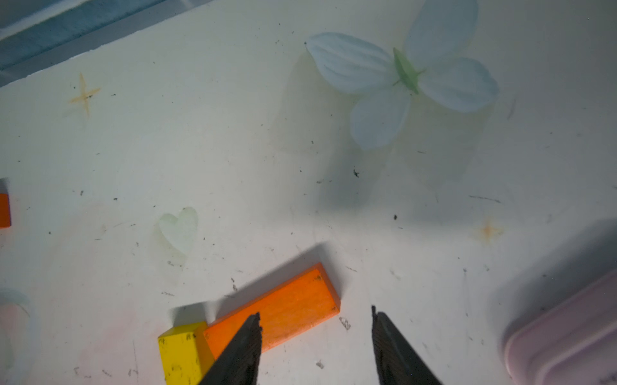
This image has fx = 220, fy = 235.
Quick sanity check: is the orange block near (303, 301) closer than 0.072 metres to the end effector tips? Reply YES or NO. YES.
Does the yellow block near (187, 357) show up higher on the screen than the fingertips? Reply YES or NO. NO.
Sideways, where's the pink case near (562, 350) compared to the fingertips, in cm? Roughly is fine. 12 centimetres to the right, approximately.
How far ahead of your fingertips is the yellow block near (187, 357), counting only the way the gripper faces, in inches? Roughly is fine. 1 inch in the pointing direction.
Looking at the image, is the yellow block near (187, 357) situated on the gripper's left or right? Pretty sure it's left.
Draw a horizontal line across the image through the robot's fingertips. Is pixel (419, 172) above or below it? Pixel (419, 172) appears above the robot's fingertips in the image.
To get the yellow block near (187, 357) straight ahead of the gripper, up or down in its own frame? It's down.
